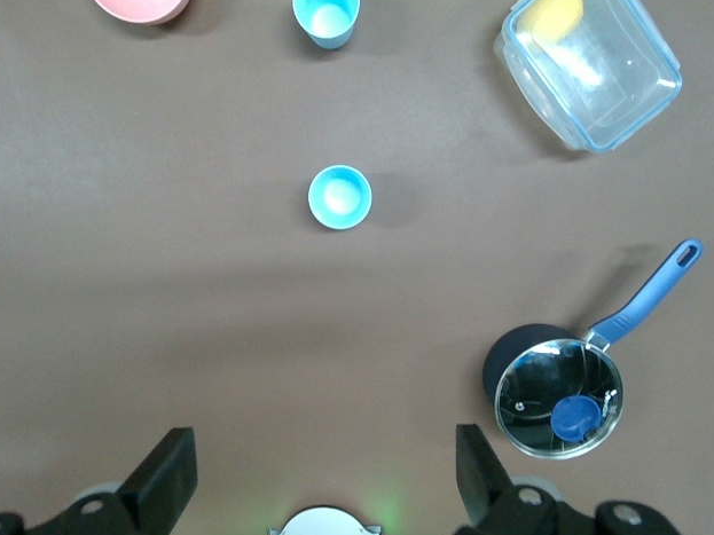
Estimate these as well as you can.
From the viewpoint of this photo, the spot at [621, 222] is 0.614m away.
From the viewpoint of this photo, the spot at [371, 69] is 0.582m away.
Along the camera's viewing axis, the spot at [519, 225] is 0.617m out.
A straight line from the spot at [146, 29] to the spot at [178, 14] would be 0.056m long.
